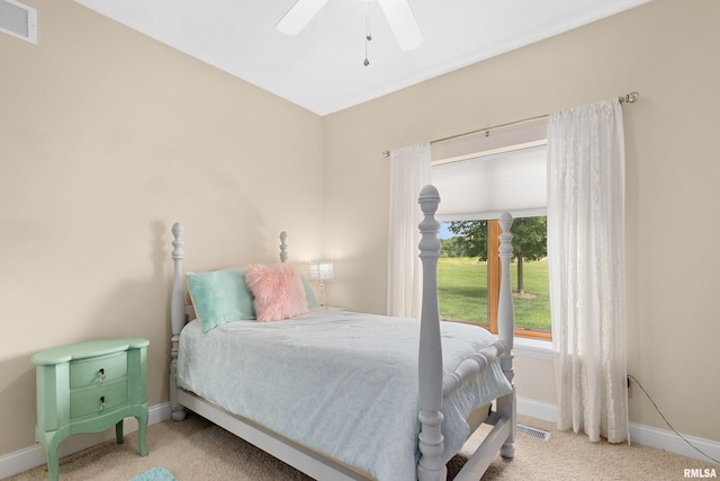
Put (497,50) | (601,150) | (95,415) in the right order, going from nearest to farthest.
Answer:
(95,415), (601,150), (497,50)

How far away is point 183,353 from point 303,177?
2.08 meters

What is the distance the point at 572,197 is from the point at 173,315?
9.58 ft

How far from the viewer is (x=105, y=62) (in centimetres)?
240

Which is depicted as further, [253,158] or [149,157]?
[253,158]

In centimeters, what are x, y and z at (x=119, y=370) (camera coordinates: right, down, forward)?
(-138, 74, 205)

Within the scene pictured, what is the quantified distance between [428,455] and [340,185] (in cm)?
299

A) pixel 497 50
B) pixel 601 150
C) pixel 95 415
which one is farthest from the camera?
pixel 497 50

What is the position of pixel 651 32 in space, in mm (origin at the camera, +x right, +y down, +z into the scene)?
(1850, -1319, 2266)

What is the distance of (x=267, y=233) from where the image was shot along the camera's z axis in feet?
11.2

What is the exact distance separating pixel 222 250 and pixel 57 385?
56.4 inches

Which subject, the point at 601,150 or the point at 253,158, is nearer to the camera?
the point at 601,150

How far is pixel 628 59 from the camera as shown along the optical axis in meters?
2.34

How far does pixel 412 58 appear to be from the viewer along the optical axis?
2.98m

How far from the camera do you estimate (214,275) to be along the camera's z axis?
261cm

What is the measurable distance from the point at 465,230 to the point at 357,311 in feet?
4.47

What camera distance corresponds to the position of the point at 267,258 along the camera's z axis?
11.2 feet

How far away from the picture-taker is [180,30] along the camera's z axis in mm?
2602

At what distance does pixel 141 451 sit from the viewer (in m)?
2.13

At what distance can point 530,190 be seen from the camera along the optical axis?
279cm

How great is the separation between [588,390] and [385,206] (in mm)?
2177

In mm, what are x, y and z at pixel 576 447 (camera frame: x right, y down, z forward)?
(1337, 1278, 2207)

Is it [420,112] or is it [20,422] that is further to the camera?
[420,112]
